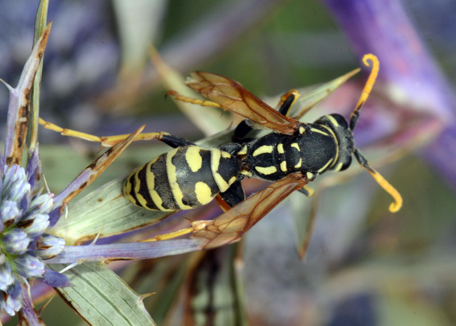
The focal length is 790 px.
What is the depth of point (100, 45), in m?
0.07
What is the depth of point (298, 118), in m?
0.05
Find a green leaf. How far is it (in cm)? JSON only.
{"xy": [104, 215], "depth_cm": 4.3}
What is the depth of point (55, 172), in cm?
5.4
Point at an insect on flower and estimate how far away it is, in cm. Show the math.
Pixel: (247, 159)
Opposite edges: (125, 191), (353, 128)
Size in pixels = √((353 − 125)² + (191 − 128)²) = 237 px
Actual size ≈ 1.5 cm
Distance = focal length × actual size / size in pixels = 790 × 1.5 / 237 = 5.0 cm
